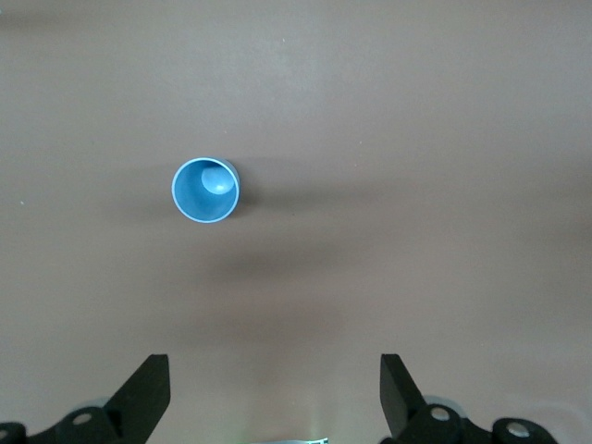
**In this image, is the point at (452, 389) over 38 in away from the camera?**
No.

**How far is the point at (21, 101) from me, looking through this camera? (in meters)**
0.478 m.

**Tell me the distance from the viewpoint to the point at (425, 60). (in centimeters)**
49.9 cm.

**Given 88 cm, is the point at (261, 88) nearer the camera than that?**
Yes.

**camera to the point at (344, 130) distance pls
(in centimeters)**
52.1 cm.

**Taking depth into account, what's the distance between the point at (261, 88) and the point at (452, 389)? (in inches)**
25.2 in.

